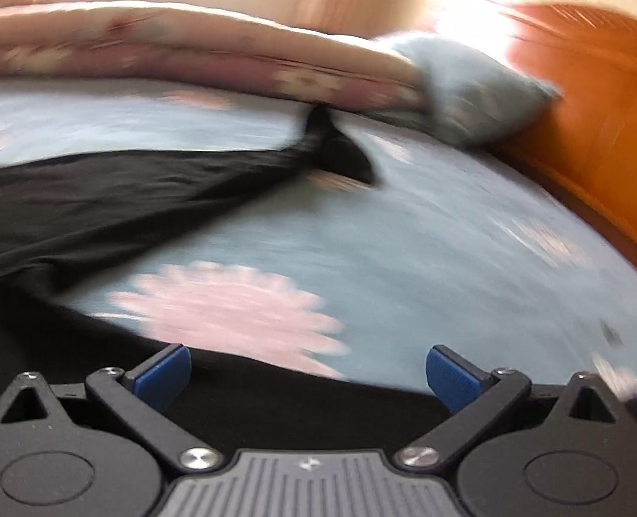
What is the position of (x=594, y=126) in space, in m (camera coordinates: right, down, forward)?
(0.695, -0.327, 0.690)

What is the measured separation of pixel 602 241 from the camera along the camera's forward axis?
0.639 metres

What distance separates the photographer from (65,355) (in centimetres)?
14.9

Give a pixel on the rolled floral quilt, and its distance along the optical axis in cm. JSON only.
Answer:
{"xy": [162, 41], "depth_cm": 67.2}

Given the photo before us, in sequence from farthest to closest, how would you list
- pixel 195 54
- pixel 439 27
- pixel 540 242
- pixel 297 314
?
pixel 439 27
pixel 195 54
pixel 540 242
pixel 297 314

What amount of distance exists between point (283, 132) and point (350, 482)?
58.4 centimetres

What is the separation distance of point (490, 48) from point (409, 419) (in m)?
1.313

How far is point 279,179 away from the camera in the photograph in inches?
15.08

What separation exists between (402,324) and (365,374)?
6.3 cm

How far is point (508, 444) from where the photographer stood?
0.059 metres

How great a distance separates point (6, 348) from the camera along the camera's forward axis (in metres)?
0.136

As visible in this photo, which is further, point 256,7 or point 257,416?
point 256,7

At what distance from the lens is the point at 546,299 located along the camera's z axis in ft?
1.153

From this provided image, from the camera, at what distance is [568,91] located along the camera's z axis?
2.489 feet

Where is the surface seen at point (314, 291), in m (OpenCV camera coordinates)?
(-0.003, 0.024, 0.267)

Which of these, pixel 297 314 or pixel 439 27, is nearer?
pixel 297 314

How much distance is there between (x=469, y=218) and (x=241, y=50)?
2.082 feet

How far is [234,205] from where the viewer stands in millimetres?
330

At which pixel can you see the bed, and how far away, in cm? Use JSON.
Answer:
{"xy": [439, 242], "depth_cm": 38.8}
